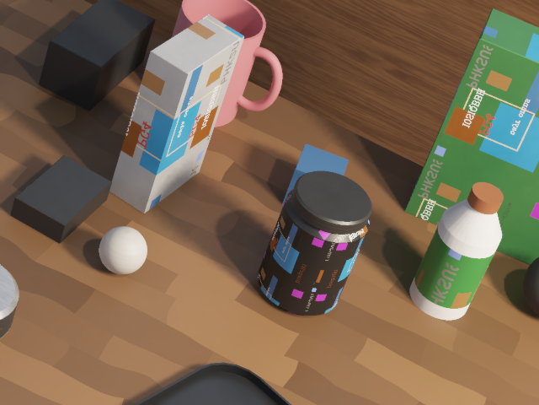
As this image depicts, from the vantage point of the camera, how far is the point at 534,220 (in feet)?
5.688

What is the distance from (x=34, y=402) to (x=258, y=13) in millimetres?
520

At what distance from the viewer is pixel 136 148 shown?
5.322 feet

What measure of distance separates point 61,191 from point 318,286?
9.85 inches

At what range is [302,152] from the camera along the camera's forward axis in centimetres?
172.1

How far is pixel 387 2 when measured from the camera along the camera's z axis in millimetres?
2128

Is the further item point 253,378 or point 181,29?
point 181,29

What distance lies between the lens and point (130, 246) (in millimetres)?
1553

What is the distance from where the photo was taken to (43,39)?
1.822 m

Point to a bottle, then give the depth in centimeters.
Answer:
[459,254], 161.2 centimeters

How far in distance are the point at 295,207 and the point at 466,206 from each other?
16.6cm

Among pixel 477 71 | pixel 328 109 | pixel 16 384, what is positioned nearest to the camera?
pixel 16 384

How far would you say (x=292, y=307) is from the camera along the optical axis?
1.594 m

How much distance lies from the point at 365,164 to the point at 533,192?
188 mm

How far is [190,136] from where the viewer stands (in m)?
1.648

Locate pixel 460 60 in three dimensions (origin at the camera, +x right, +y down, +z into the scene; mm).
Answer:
(230, -171, 2130)

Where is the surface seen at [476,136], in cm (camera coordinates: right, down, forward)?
(19.9, -6.4, 170.0)

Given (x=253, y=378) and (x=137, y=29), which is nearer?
(x=253, y=378)
